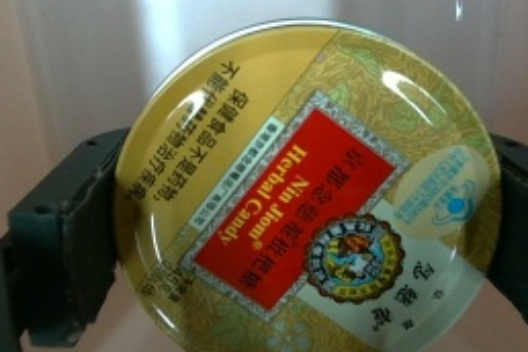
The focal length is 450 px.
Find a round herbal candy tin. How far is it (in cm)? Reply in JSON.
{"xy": [308, 187], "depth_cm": 6.8}
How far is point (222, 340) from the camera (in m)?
0.075
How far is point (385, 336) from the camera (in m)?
0.074
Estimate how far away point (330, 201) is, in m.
0.069
